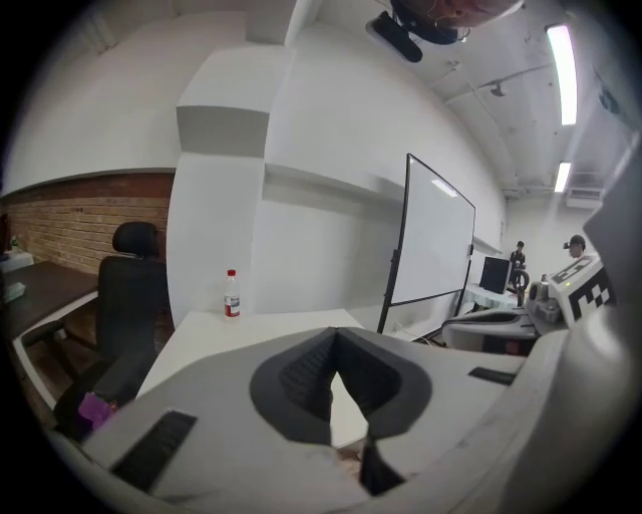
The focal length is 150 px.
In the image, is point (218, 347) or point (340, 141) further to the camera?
point (340, 141)

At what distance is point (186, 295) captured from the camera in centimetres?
51.4

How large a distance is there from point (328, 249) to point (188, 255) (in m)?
0.71

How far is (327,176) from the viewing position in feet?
2.23

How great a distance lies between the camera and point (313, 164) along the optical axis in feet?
2.12

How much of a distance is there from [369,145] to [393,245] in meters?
0.72

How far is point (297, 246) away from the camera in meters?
0.82

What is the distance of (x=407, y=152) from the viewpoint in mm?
865

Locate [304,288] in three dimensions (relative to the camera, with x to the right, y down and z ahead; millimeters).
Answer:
(-125, 193, 881)

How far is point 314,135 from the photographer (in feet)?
2.03

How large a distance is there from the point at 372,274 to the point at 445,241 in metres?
0.59

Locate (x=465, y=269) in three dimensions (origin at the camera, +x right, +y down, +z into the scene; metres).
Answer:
(1.409, 0.135, 1.195)

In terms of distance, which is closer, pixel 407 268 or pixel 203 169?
pixel 203 169

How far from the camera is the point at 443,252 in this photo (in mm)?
929

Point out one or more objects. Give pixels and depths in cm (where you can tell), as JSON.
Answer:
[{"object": "black office chair", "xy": [130, 290]}, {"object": "stand", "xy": [431, 240], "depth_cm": 83.8}, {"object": "small bottle", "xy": [233, 292], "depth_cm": 53.9}]

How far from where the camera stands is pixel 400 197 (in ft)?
2.91

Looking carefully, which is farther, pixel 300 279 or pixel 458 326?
pixel 300 279

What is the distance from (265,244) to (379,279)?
838 mm
